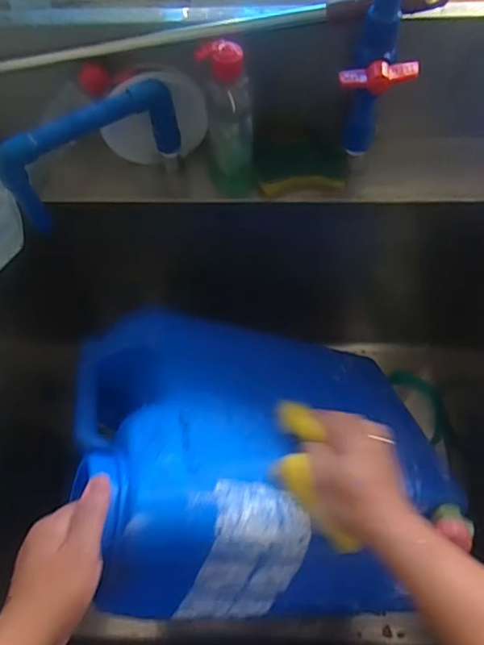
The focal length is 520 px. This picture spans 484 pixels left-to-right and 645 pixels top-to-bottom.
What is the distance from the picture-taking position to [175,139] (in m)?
0.546

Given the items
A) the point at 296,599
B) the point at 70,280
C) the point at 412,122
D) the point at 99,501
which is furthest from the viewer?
the point at 70,280

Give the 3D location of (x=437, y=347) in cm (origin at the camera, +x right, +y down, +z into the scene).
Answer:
(34.4, 4.3, 90.9)

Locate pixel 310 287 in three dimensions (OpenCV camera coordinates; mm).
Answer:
(129, -66, 975)

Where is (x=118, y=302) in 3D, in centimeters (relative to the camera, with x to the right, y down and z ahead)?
(-20.8, -3.3, 86.9)

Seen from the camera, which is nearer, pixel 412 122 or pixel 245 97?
pixel 245 97

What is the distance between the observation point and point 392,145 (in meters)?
0.677

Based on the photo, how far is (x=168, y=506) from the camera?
418 millimetres

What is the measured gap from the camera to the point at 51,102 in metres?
0.515

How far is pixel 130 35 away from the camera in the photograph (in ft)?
1.605

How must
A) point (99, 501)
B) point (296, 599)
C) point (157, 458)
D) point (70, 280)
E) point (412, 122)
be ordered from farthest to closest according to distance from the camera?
point (70, 280)
point (412, 122)
point (296, 599)
point (157, 458)
point (99, 501)

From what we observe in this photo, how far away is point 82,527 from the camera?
0.388 meters

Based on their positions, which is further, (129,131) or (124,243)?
(124,243)

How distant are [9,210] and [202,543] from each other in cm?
37.1

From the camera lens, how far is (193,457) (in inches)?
17.90

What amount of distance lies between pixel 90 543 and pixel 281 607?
21.5 cm

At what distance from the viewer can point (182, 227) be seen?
0.904m

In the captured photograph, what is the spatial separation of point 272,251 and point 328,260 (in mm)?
107

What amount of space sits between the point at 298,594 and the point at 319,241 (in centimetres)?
62.1

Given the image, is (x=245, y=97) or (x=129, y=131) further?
(x=129, y=131)

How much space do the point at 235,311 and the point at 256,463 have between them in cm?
52.7

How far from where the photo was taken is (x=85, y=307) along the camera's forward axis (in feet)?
2.706

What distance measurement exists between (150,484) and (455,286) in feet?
2.071
